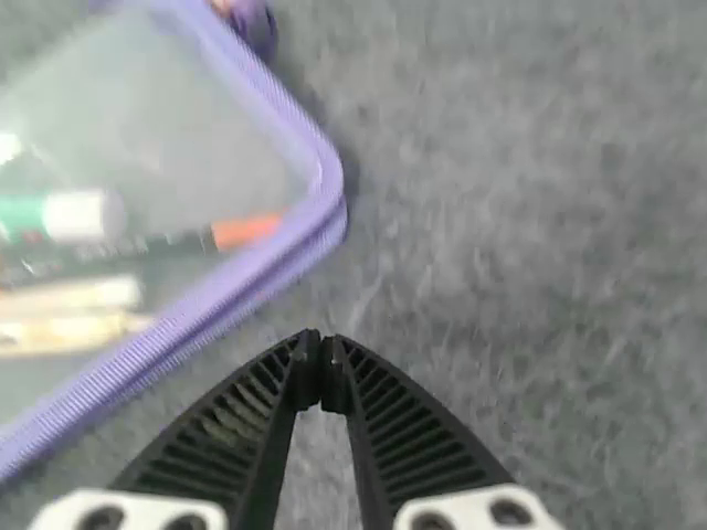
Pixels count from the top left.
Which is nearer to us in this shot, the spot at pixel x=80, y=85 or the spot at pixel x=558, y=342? The spot at pixel x=558, y=342 is closer.
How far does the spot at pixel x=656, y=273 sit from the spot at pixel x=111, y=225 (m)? My estimate is 0.207 m.
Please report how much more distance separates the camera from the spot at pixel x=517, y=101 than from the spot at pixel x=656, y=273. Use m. The gap is 0.026 m.
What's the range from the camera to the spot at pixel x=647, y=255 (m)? It's about 0.176 m away.
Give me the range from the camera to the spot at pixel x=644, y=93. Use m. About 0.194 m.
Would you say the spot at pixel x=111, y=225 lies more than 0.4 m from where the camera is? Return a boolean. False
